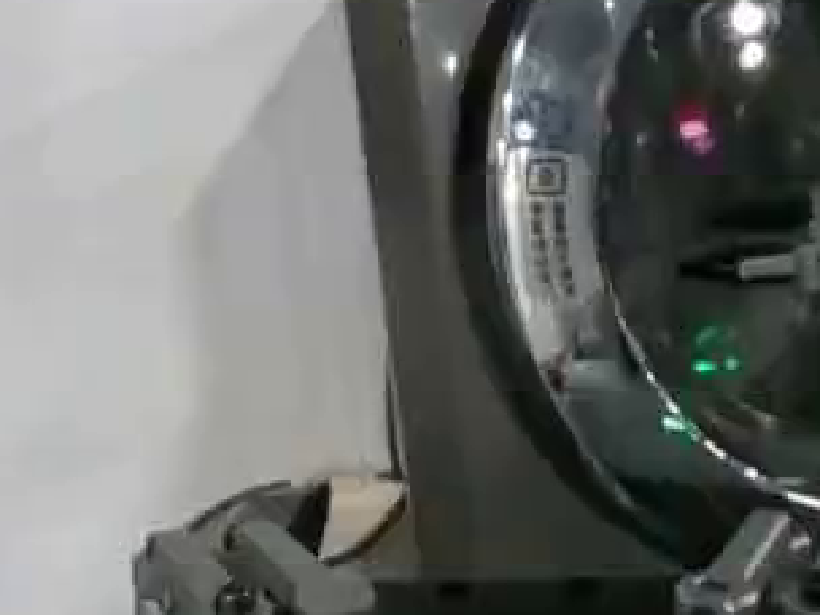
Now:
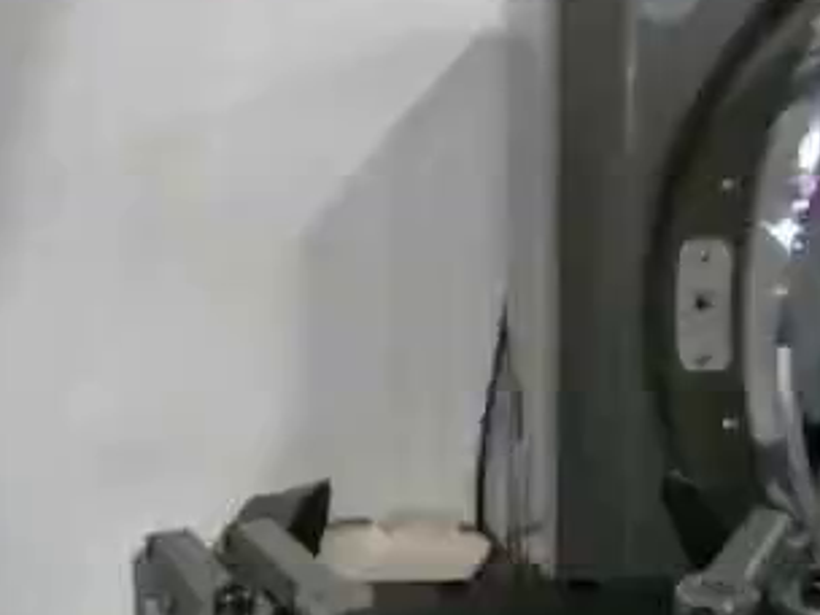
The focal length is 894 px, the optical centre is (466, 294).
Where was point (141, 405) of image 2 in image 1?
[47, 406]
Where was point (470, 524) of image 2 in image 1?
[387, 472]
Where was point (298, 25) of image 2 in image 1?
[148, 7]
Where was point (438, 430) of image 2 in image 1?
[343, 388]
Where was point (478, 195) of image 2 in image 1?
[352, 154]
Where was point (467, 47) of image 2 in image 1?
[322, 8]
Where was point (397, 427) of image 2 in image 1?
[304, 391]
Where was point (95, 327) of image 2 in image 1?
out of view
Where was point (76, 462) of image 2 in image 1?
out of view
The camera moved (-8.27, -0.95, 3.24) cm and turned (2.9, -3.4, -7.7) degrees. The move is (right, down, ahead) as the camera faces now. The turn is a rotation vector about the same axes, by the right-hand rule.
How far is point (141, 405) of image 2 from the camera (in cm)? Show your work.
Match in image 1: (47, 406)
Lens distortion: small
With the camera's turn undone = (47, 406) rotated by (-2.9, 3.4, 7.7) degrees = (94, 396)
Disparity in x = 94 - 141 = -47 px
Pixels from centre = 94 - 466 = -372 px
Depth = (focal length * move right - pixels from centre * move ahead) / disparity = (894 * (-8.27) - (-372) * 3.24) / (-47) = (-7393.38 - (-1205.28)) / (-47) = -6188.1 / (-47) = 131.7 cm
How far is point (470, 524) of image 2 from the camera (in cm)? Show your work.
Match in image 1: (387, 472)
Lens distortion: small
With the camera's turn undone = (387, 472) rotated by (-2.9, 3.4, 7.7) degrees = (413, 510)
Disparity in x = 413 - 470 = -57 px
Pixels from centre = 413 - 466 = -53 px
Depth = (focal length * move right - pixels from centre * move ahead) / disparity = (894 * (-8.27) - (-53) * 3.24) / (-57) = (-7393.38 - (-171.72)) / (-57) = -7221.66 / (-57) = 126.7 cm
